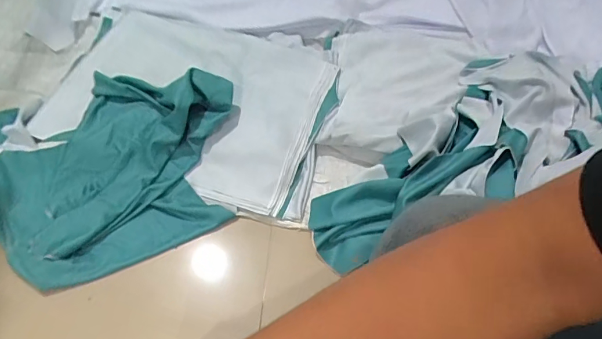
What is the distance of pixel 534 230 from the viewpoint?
10.80 inches

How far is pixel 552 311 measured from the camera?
27.1 cm

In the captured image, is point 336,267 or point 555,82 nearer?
point 336,267

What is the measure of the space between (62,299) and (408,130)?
487mm

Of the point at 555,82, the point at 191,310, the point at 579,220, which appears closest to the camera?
the point at 579,220

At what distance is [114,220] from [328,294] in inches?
14.60

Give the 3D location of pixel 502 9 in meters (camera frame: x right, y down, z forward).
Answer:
(0.397, -0.314, 0.863)

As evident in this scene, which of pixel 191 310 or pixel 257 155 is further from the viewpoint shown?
pixel 257 155

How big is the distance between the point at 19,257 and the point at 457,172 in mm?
557

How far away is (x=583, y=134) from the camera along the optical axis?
1.827 ft

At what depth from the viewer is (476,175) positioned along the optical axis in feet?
1.747

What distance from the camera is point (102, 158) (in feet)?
1.963

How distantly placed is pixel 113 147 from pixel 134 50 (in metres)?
0.210

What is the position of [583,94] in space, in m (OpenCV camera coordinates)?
(0.392, -0.104, 0.605)

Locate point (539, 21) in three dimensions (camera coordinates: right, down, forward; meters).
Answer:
(0.406, -0.251, 0.745)

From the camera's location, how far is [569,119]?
1.934 feet

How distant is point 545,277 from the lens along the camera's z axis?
0.269 m

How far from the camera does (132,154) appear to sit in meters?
0.594

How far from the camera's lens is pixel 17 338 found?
485mm

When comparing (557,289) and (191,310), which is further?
(191,310)

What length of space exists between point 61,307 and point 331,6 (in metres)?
0.618

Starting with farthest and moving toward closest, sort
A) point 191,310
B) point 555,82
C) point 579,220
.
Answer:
1. point 555,82
2. point 191,310
3. point 579,220

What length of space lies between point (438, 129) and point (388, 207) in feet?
0.407
